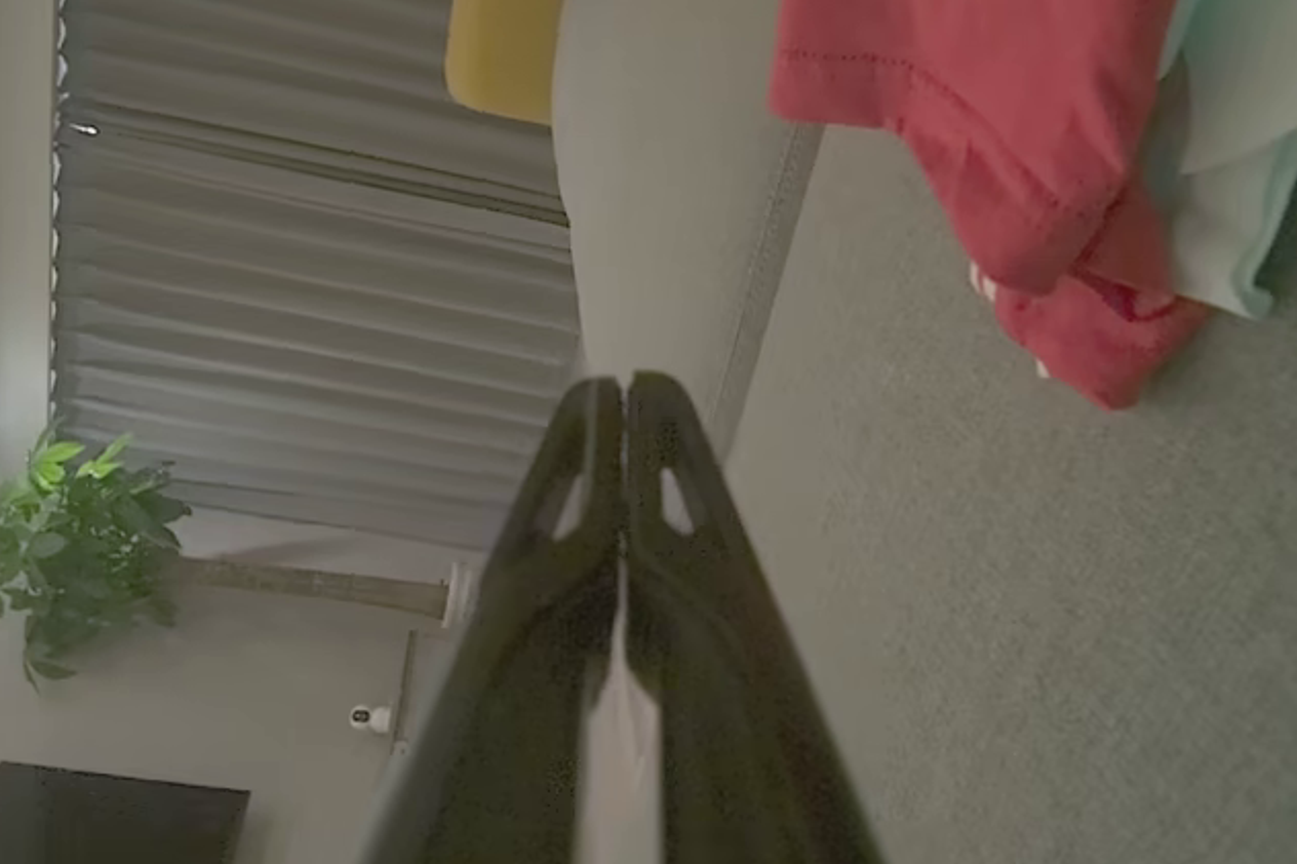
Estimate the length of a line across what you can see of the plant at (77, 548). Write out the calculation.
True size ≈ 66.2 cm
Edges: (30, 456), (117, 626)
Size in the image = √((117 - 30)² + (626 - 456)²) = 191 px
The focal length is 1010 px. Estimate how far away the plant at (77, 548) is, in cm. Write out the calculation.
Distance from the camera = focal length × true size / size in the image = 1010 × 66.2 / 191 = 350.1 cm
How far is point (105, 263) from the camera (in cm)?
395.2
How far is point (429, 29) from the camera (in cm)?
373.5
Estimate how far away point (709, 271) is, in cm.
68.7
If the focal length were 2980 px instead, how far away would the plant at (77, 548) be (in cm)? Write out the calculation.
Distance from the camera = focal length × true size / size in the image = 2980 × 66.2 / 191 = 1032.9 cm
